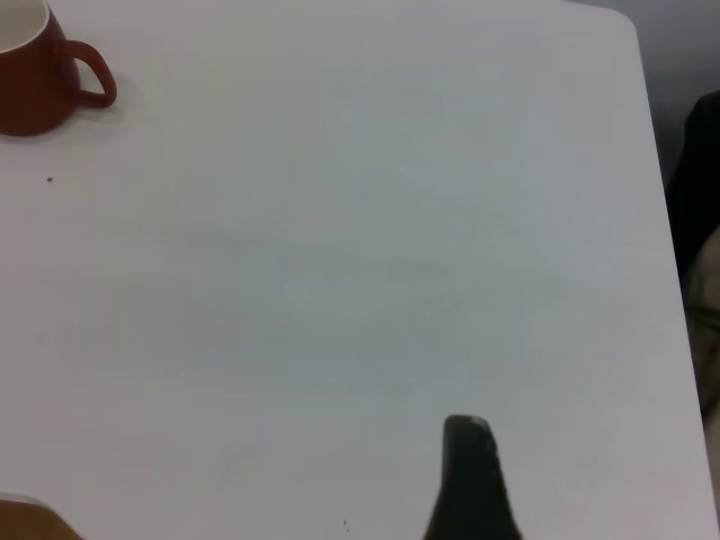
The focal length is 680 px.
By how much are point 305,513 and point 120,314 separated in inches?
7.12

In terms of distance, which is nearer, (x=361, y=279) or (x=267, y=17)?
(x=361, y=279)

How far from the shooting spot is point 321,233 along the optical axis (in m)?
0.512

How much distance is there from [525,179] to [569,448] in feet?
0.722

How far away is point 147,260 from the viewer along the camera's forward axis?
0.487 metres

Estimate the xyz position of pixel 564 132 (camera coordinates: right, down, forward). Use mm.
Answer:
(179, -123, 587)

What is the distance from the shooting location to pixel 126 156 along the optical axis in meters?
0.531

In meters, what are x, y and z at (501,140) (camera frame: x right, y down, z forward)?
(0.123, -0.114, 0.576)

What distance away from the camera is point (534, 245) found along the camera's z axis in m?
0.524

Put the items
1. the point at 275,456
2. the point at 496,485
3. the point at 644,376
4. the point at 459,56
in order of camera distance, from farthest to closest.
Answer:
the point at 459,56 > the point at 644,376 > the point at 275,456 > the point at 496,485

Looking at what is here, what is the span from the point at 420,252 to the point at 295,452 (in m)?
0.176

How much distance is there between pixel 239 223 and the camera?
1.673 ft

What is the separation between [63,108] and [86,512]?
0.291 meters

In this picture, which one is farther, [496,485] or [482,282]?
[482,282]

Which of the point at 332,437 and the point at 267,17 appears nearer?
the point at 332,437

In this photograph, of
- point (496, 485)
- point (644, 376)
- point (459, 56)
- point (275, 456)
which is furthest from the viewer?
point (459, 56)

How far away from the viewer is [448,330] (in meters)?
0.481

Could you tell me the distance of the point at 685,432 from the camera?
45.9 cm

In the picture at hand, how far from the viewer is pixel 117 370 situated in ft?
1.455

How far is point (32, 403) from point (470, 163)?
36.5 cm

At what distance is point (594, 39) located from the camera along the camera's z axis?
2.135 ft

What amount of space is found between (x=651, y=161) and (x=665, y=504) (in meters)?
0.285

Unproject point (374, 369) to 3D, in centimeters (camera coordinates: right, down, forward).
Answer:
(1.4, 6.3, 46.1)
